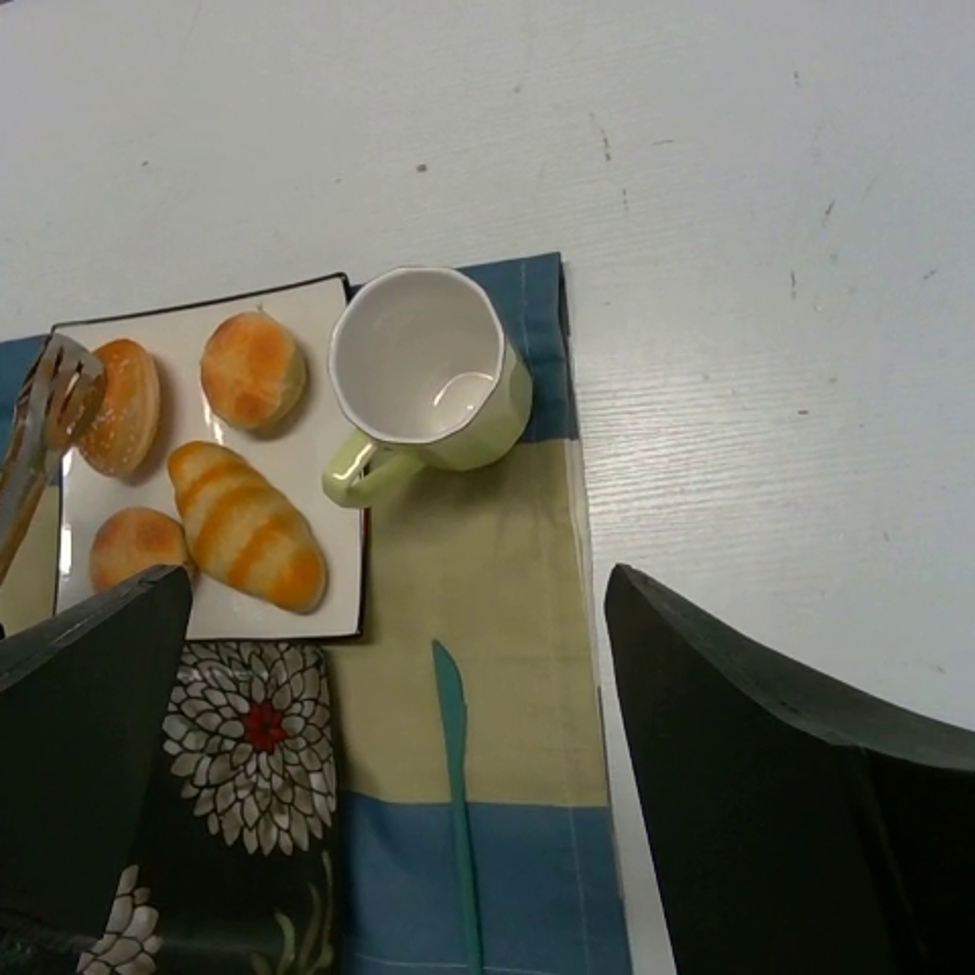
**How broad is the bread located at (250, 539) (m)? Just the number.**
0.061

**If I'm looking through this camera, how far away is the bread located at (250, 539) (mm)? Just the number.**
440

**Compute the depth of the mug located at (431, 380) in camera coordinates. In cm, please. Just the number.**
43.9

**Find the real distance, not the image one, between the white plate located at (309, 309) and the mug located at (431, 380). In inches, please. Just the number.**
3.6

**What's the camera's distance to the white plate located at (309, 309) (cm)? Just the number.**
47.1

